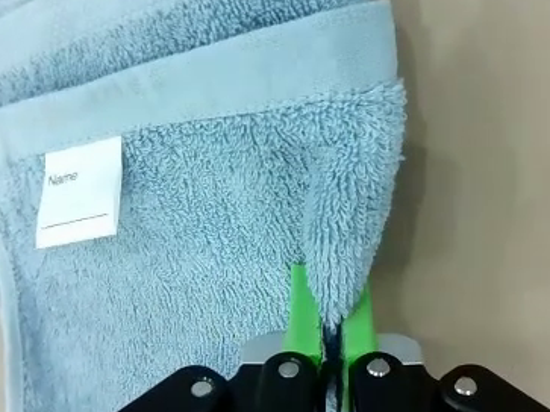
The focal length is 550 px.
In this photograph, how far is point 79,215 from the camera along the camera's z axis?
16.4cm

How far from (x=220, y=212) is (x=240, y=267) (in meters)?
0.016

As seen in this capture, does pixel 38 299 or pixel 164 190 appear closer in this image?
pixel 164 190

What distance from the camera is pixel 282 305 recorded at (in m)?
0.149

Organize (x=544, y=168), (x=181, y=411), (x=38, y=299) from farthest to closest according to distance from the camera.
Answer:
(x=38, y=299) → (x=544, y=168) → (x=181, y=411)

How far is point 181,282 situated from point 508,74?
10.8cm

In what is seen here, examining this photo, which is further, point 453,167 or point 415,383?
point 453,167

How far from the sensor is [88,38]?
0.472ft

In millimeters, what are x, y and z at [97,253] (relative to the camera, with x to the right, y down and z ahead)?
(-56, 16, 169)

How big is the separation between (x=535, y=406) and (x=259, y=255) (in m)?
0.081

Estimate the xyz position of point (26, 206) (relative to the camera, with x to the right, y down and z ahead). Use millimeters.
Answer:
(-85, 2, 176)

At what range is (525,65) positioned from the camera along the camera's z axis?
0.126m

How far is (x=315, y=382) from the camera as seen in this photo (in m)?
0.102

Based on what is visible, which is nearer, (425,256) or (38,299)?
(425,256)

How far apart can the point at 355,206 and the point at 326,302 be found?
23mm

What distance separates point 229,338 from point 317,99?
7.6 cm

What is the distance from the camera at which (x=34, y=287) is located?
0.185 metres

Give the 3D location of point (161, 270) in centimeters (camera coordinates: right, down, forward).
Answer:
(-3.4, 1.9, 16.1)

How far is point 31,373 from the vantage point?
0.190m

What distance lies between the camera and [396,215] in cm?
15.4

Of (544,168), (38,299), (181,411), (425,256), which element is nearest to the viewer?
(181,411)

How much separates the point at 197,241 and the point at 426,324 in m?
0.073

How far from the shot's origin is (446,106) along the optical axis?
137 mm
